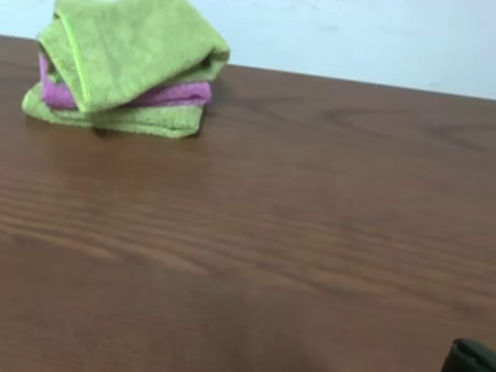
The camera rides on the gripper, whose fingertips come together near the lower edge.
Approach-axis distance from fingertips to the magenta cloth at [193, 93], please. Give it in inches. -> Measured along the approach axis, the fingertips are short of the magenta cloth at [193, 93] by 15.0 inches.
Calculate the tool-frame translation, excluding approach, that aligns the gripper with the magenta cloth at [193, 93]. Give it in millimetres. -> In the gripper's own frame, pointing the fingers straight at the magenta cloth at [193, 93] calls for a shift of 17 millimetres left and 53 millimetres down.
